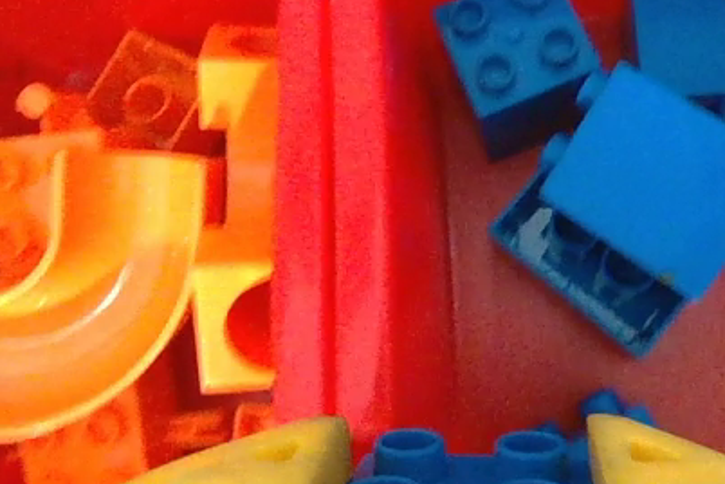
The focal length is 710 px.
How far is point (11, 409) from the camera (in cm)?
15.2
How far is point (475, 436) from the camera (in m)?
0.18
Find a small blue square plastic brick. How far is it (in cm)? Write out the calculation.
Position in the image: (516, 40)
Opposite edges: (462, 84), (586, 35)
Size in the image = sqrt((586 - 462)^2 + (84 - 35)^2) = 133 px
Real size: about 3.2 cm
Depth = focal length * real size / size in the image = 710 * 3.2 / 133 = 17.1 cm
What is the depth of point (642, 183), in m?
0.14
